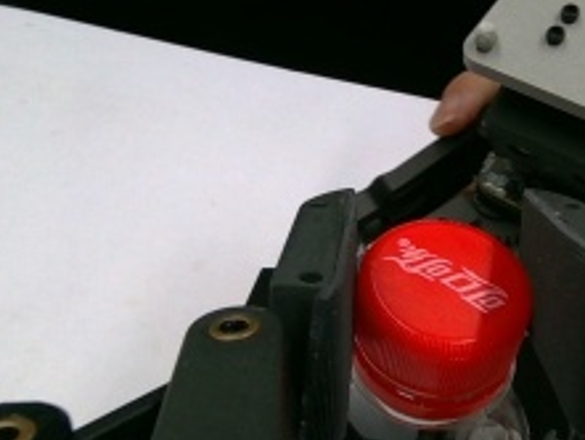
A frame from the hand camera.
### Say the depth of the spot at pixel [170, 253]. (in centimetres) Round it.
38 cm

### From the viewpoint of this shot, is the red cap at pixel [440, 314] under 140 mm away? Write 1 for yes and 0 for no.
1

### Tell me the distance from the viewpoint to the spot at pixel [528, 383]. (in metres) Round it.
0.16 m

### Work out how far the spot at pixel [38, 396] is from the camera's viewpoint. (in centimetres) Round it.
31 cm

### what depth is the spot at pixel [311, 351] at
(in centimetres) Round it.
8 cm

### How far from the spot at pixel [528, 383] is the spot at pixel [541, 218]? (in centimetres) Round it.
8 cm

